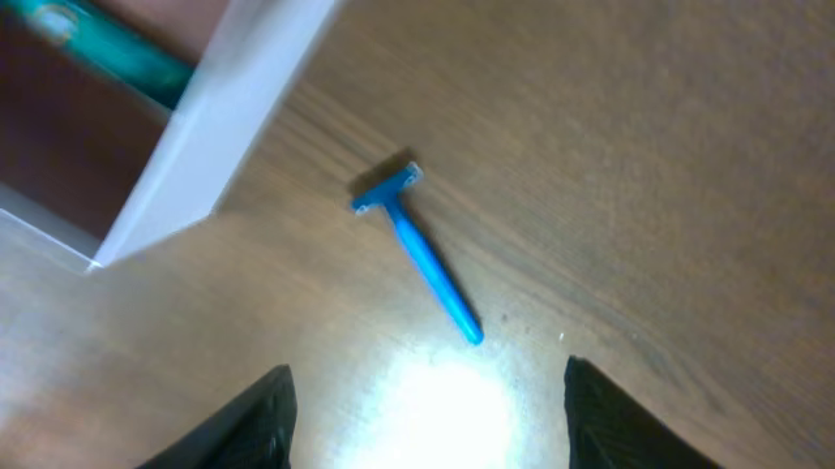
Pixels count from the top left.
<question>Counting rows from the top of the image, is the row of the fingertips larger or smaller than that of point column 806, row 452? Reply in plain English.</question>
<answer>The row number is smaller for the fingertips.</answer>
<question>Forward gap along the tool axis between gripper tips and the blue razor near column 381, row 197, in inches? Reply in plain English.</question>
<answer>Measured along the approach axis, the fingertips are short of the blue razor near column 381, row 197 by 6.0 inches.</answer>
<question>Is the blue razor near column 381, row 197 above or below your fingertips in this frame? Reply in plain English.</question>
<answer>In the frame, the blue razor near column 381, row 197 is above the fingertips.</answer>
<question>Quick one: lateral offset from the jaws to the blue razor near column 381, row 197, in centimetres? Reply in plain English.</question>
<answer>In the left-right direction, the blue razor near column 381, row 197 is displaced from the claw by 1.9 centimetres to the left.</answer>
